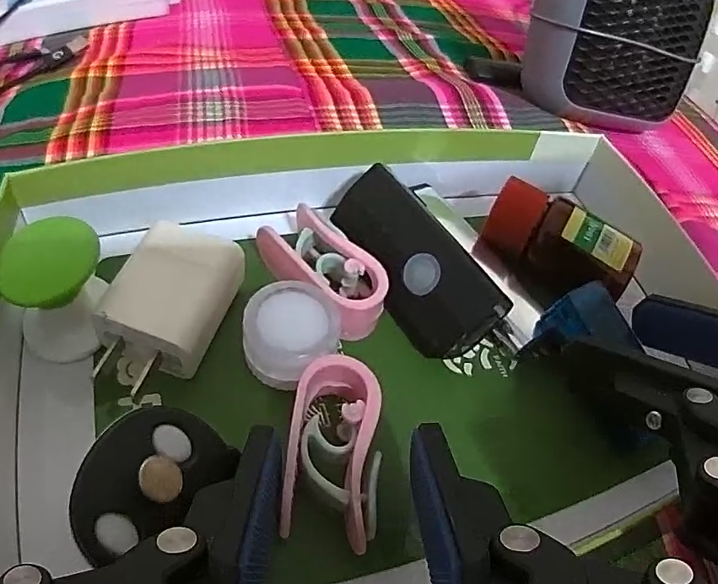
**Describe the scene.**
A shallow green and white box holds small items, including two pink clips, a white plug adapter, a black device and a brown bottle with a red cap. It sits on a bright checked cloth, with a grey and black object behind it. Dark gripper fingers reach in from the bottom of the view.

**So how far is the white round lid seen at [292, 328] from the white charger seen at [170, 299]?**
~3.5 cm

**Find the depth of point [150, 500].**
~9.8 cm

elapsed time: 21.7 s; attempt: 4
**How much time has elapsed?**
21.7 seconds have elapsed.

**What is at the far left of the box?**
It is a small object with a round green top and a white base.

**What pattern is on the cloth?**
Multicoloured plaid checks

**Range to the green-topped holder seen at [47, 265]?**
~12.3 cm

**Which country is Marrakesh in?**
Morocco

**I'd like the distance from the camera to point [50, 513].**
~10.9 cm

